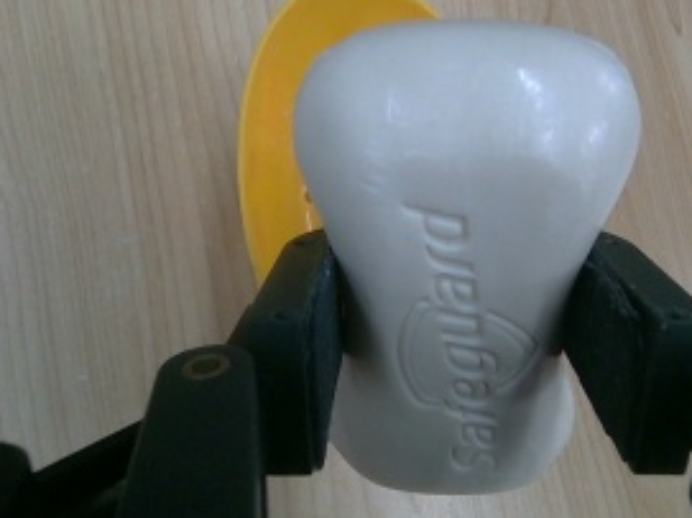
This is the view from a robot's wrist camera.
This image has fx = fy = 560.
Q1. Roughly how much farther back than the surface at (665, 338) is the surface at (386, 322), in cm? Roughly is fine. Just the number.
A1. 2

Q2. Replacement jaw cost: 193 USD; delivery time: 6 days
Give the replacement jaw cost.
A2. 193 USD

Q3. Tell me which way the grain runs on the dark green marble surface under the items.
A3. The surface isn't dark green marble; it's light wood-grain, with the grain running roughly up and down the picture.

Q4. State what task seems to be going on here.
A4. The gripper seems to be moving a bar of soap to or from a dish.

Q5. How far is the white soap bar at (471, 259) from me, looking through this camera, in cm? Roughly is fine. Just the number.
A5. 8

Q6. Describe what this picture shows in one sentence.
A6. A black gripper holds a white bar of Safeguard soap, with a yellow dish behind it on a light wood-grain surface.

